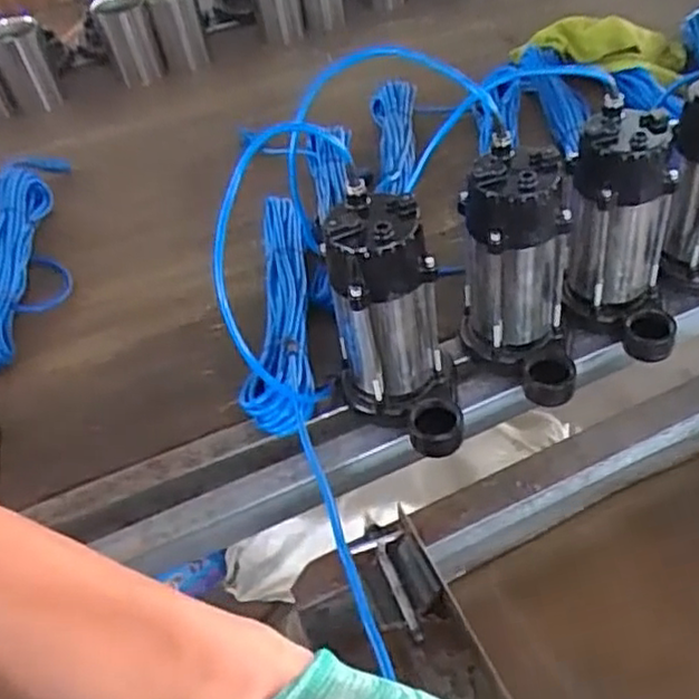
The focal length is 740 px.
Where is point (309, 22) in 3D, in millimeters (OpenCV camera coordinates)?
(-84, -707, 1599)

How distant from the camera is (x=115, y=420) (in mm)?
886

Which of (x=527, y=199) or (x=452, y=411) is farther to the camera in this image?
(x=452, y=411)

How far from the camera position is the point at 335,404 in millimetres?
835

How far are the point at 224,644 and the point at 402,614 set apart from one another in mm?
328

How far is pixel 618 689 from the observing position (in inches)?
29.72

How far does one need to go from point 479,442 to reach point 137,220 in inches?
29.03

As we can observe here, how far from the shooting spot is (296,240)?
0.974 m

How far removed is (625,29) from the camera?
115.3 centimetres

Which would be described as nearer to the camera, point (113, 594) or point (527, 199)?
point (113, 594)

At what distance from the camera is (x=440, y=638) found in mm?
636

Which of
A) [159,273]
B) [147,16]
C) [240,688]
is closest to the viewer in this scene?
[240,688]

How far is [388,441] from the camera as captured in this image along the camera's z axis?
0.783 m

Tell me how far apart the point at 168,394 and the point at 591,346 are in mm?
499

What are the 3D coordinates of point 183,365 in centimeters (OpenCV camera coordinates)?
(-19.8, 1.9, 91.0)

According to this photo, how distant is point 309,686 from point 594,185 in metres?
0.567

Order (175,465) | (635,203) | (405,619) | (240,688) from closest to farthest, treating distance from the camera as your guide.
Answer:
(240,688)
(405,619)
(635,203)
(175,465)

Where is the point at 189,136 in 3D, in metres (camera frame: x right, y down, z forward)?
(-0.275, -0.369, 1.302)

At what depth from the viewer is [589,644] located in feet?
2.523

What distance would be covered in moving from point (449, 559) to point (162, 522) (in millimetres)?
283

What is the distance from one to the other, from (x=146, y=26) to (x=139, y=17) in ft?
0.065

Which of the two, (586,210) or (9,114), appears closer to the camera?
(586,210)

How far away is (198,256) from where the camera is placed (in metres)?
1.033
